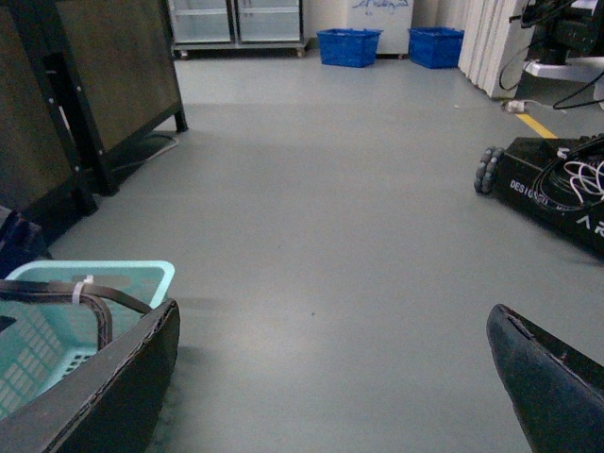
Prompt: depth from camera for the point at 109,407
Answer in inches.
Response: 3 in from the camera.

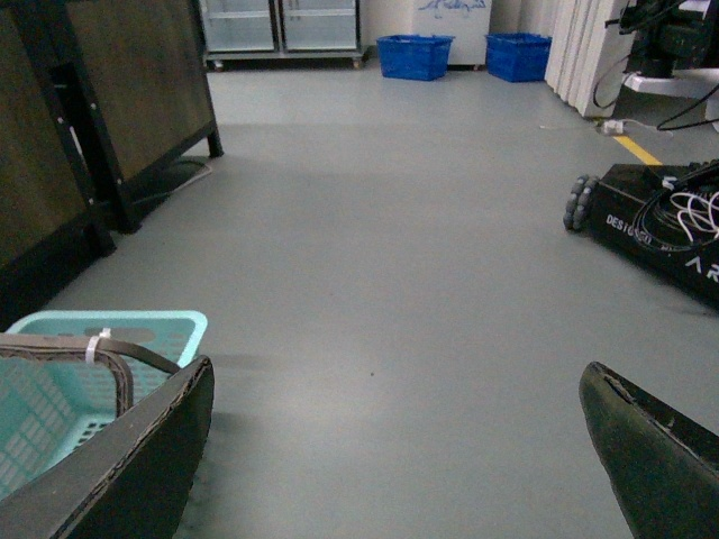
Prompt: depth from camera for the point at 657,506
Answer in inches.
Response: 3 in from the camera.

